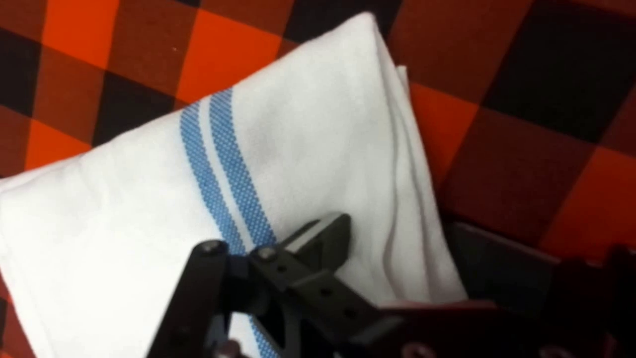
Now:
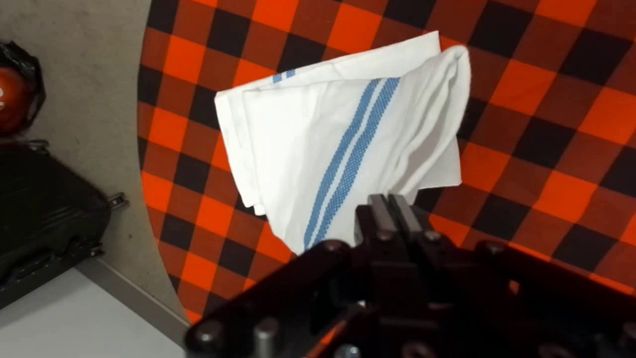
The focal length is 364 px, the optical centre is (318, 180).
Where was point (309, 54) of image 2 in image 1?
[145, 115]
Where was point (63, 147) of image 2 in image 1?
hidden
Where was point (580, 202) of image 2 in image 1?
out of view
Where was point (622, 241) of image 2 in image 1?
out of view
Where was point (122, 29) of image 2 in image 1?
hidden
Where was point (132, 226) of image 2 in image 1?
hidden
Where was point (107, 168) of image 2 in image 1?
hidden
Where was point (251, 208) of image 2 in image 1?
out of view
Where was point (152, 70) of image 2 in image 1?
out of view
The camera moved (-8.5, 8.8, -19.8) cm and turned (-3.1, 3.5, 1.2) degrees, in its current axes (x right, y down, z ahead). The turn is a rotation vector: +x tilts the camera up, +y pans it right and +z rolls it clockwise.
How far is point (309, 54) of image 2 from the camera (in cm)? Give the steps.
In image 1: (145, 115)
Lens distortion: small
Without the rotation = (145, 115) rotated by (3.1, -3.5, -1.2) degrees = (113, 96)
Parallax in x = 113 - 309 = -196 px
Pixels from centre = 113 - 318 = -205 px
Depth = (focal length * move right - pixels from centre * move ahead) / parallax = (364 * (-8.5) - (-205) * (-19.8)) / (-196) = (-3094 - 4059) / (-196) = -7153 / (-196) = 36.5 cm
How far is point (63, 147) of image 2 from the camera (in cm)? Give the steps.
In image 1: hidden, so can't triangulate
Depth ≈ 134.0 cm
